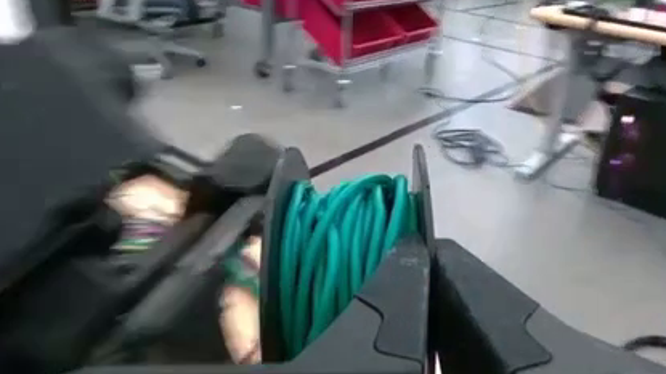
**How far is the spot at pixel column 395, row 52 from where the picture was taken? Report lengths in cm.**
about 336.6 cm

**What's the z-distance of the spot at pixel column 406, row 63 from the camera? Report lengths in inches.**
about 160.1 in

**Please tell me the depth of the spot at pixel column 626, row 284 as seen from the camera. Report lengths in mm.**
about 1734 mm

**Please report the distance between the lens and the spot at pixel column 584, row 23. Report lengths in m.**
about 1.948 m

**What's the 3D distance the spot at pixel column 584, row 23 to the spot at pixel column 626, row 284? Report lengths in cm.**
about 101.4 cm

